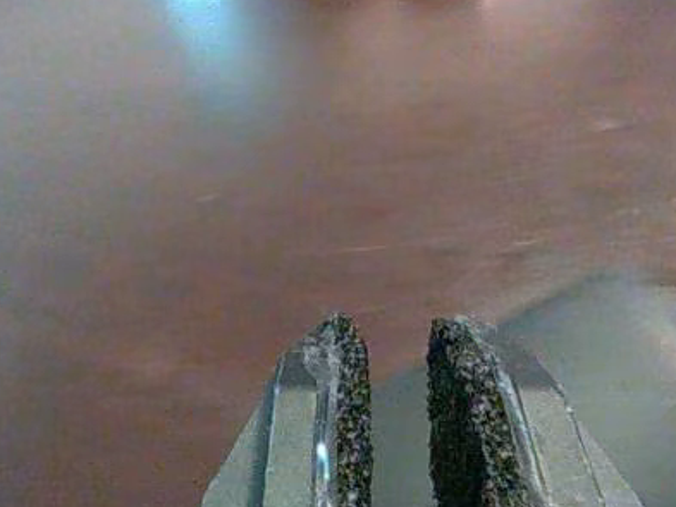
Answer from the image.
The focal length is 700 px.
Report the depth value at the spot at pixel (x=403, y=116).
~207 mm
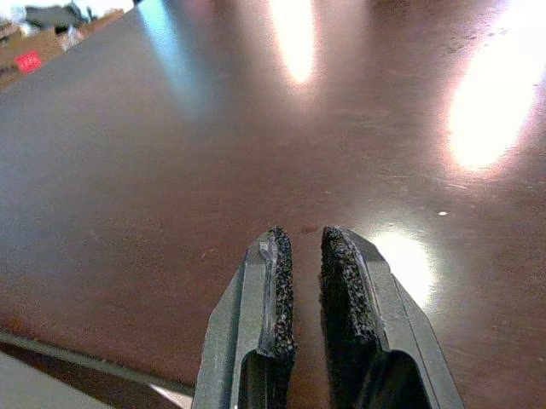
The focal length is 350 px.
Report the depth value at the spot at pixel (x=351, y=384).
~76 mm
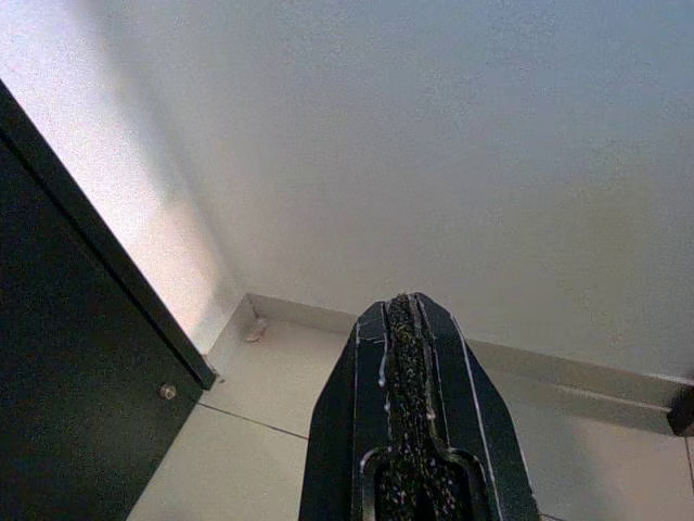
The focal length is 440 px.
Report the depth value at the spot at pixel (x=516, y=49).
~465 mm
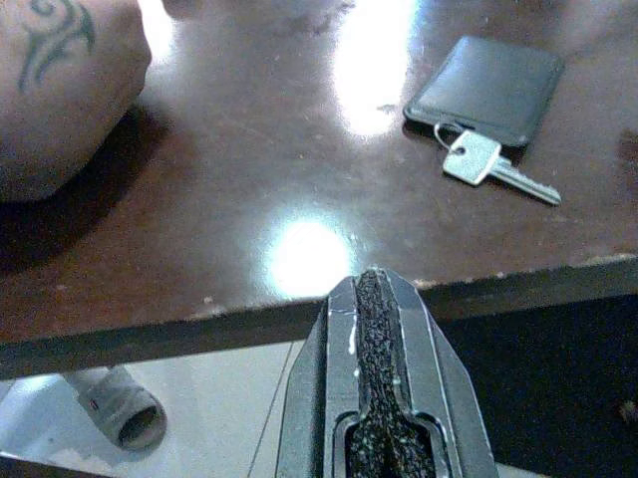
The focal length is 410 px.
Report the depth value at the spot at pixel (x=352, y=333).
~79 mm
